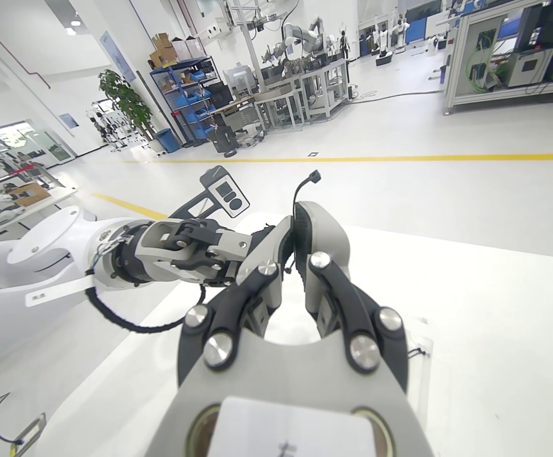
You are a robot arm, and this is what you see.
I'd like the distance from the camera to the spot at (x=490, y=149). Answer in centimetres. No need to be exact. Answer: Approx. 169 cm
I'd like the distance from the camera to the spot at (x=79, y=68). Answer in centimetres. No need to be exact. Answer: Approx. 435 cm
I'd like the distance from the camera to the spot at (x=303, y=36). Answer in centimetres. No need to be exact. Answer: Approx. 293 cm
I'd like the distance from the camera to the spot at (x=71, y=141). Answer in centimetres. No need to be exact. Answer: Approx. 479 cm
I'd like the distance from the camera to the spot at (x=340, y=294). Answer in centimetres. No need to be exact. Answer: Approx. 7 cm
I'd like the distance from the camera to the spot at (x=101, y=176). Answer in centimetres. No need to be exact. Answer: Approx. 436 cm
